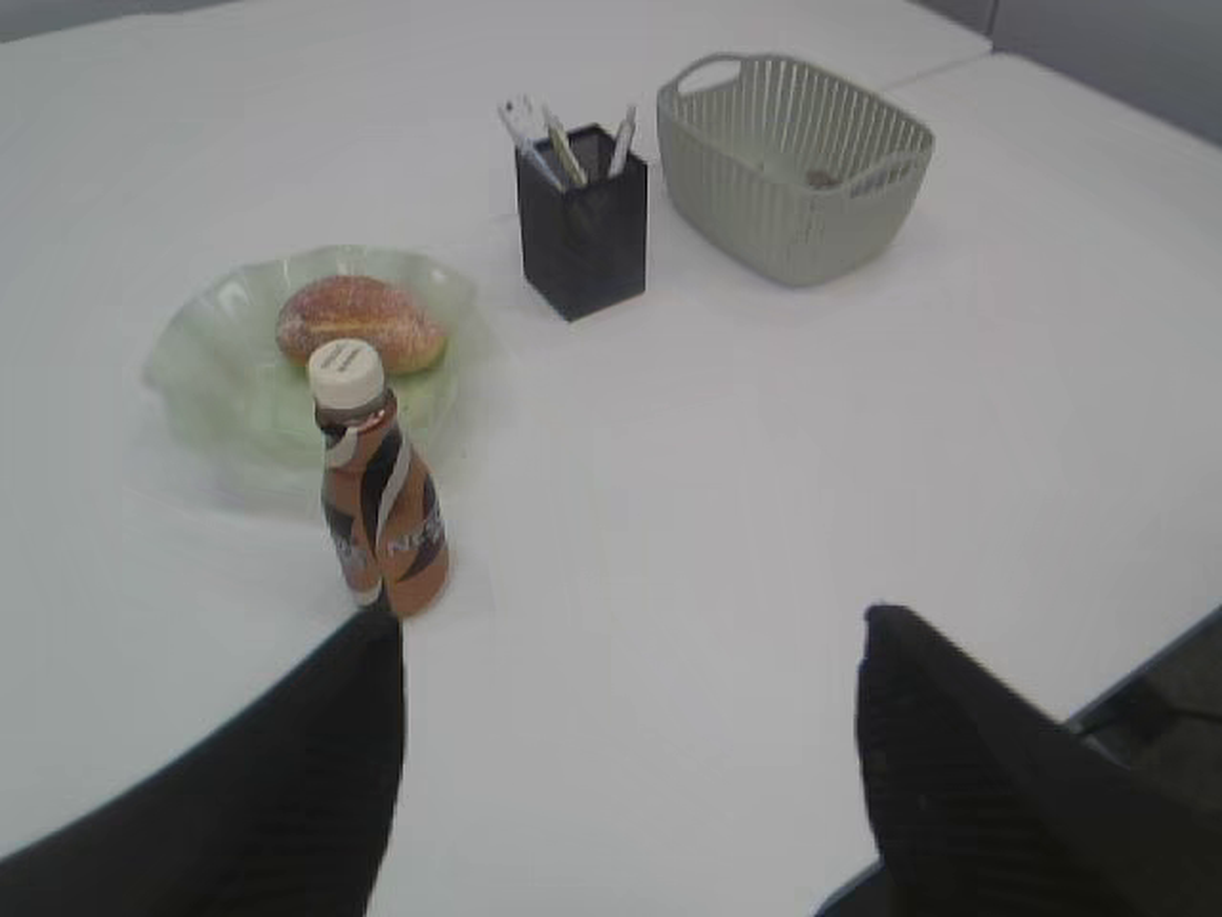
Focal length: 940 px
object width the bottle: 5.1 cm
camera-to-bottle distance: 46.0 cm
